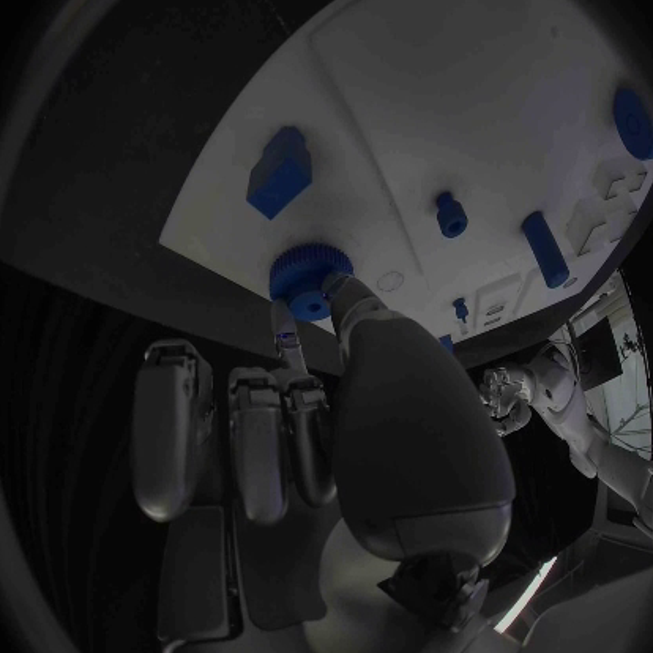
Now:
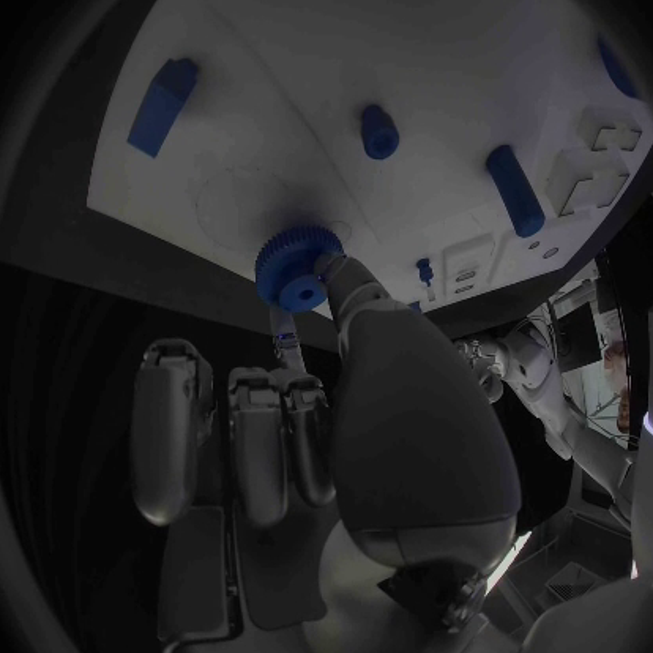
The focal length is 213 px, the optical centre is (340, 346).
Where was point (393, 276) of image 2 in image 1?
[432, 314]
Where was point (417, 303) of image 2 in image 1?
[448, 336]
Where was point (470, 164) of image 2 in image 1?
[509, 228]
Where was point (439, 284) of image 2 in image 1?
[471, 319]
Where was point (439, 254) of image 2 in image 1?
[473, 294]
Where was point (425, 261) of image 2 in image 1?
[460, 300]
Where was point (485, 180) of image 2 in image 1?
[519, 238]
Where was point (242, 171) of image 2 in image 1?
[323, 229]
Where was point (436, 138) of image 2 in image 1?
[486, 212]
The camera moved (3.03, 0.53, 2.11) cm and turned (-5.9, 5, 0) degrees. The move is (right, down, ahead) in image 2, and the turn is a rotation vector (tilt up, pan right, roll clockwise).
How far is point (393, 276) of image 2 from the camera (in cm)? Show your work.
Same point in image 1: (432, 314)
Lens distortion: too large to triangulate
Estimated depth ≈ 22.2 cm
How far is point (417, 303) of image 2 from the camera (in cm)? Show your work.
Same point in image 1: (448, 336)
Lens distortion: too large to triangulate
Estimated depth ≈ 29.1 cm
